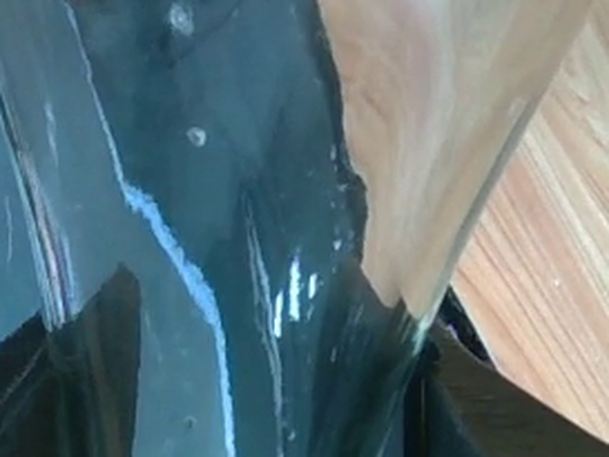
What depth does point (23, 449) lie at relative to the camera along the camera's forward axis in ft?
0.272

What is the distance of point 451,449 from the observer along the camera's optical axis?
0.082 m

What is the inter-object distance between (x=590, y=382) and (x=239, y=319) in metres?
0.287

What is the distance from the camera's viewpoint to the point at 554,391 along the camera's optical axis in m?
0.355

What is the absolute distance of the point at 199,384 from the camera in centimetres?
8.4

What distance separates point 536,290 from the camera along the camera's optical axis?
34.8 centimetres

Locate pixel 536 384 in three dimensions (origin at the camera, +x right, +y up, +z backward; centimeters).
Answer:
(8.5, -5.7, -35.8)

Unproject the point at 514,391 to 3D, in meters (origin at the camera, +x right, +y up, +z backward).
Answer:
(0.021, -0.016, -0.097)

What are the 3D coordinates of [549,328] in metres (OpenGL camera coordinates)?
(0.088, -0.035, -0.349)

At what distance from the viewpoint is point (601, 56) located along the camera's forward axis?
31.1 cm

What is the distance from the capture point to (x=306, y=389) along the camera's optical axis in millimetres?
84

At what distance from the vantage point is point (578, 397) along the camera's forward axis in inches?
13.82

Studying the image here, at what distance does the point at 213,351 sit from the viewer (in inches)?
3.33
